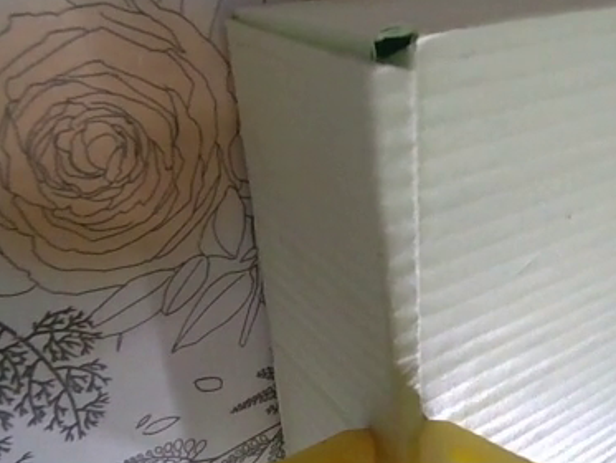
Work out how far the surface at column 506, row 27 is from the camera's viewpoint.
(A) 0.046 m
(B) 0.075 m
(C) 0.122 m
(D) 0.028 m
B
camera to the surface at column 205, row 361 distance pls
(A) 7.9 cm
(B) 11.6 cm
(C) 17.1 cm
B
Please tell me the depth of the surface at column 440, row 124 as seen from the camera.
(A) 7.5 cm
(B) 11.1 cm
A
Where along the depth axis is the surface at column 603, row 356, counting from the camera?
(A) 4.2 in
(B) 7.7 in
A
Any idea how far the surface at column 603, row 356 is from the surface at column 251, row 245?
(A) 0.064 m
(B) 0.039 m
A
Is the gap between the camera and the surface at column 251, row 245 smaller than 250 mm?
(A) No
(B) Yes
B
